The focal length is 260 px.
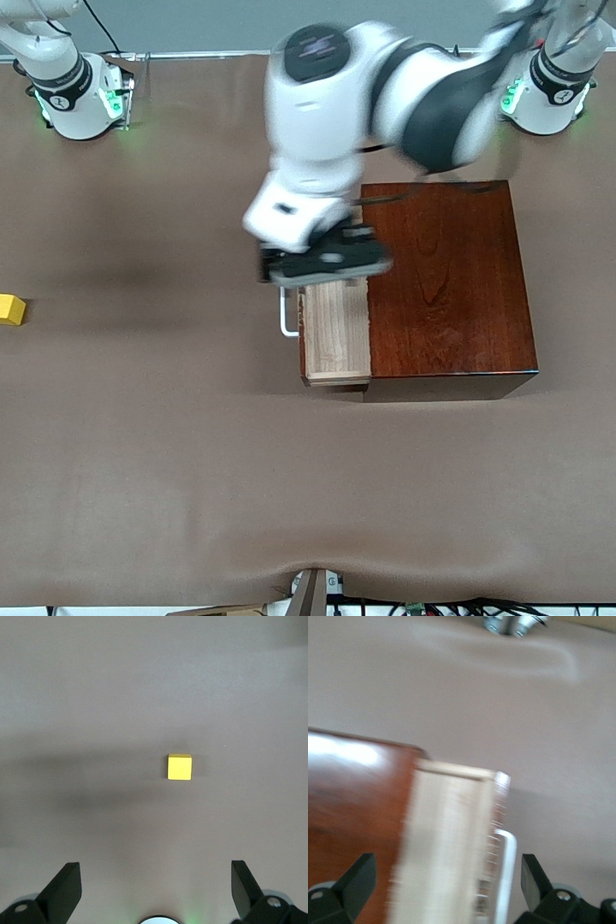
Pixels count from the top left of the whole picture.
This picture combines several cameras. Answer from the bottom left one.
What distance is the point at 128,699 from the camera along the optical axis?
1.857ft

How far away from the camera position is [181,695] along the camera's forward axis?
555 mm

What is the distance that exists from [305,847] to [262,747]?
0.286m

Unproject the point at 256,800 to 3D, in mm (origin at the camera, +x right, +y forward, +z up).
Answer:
(246, 597, -73)

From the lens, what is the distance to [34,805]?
0.642 metres

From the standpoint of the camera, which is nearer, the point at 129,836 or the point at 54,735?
the point at 54,735

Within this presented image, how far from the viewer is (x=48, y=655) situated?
0.556 m

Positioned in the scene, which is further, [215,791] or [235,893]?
[215,791]

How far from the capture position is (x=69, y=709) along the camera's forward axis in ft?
1.903

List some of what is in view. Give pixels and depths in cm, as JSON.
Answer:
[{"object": "block", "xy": [179, 767], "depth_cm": 54.3}]

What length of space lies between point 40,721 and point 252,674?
0.476 m

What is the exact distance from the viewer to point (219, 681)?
21.31 inches

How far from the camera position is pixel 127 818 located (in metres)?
0.633

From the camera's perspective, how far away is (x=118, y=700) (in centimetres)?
56.8

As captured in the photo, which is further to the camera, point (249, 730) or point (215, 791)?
point (215, 791)

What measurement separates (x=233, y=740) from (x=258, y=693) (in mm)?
114

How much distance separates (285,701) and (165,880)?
525 mm

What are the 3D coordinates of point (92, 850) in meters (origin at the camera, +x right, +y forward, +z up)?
(-0.155, 0.660, -0.204)
